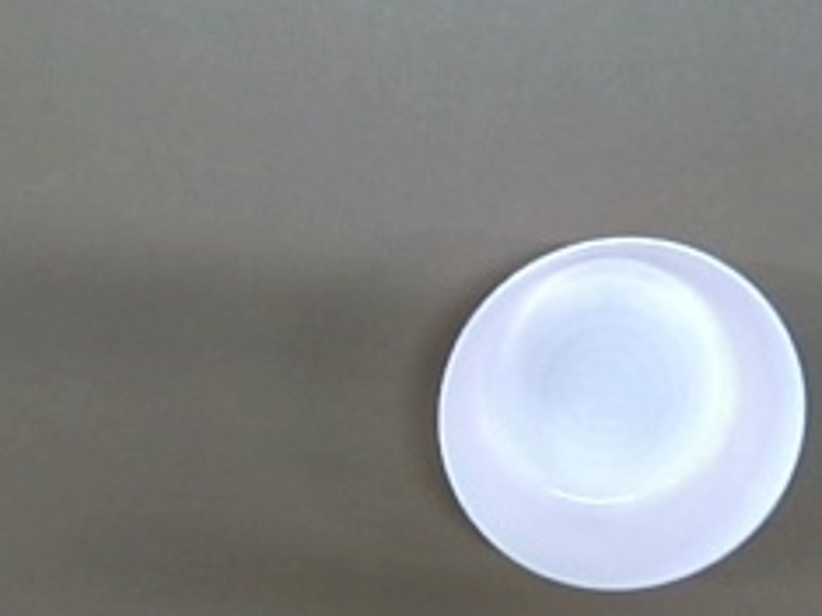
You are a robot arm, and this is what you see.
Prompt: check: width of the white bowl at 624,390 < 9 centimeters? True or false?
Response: False.

